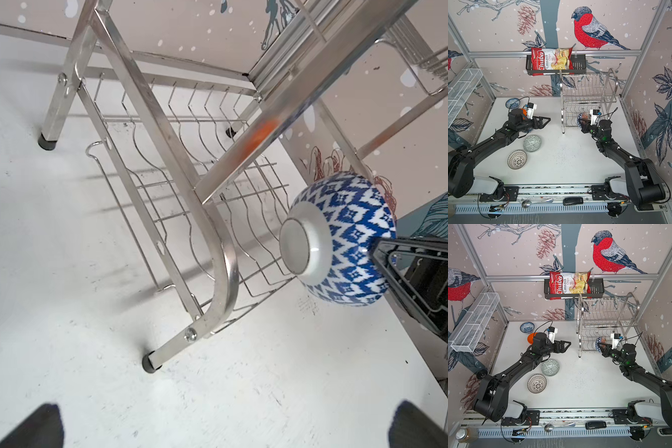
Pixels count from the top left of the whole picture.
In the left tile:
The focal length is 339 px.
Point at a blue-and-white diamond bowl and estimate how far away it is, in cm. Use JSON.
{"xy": [343, 236], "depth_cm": 26.2}
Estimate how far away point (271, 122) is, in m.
0.172
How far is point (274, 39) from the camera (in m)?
0.739
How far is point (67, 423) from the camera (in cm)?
24.3
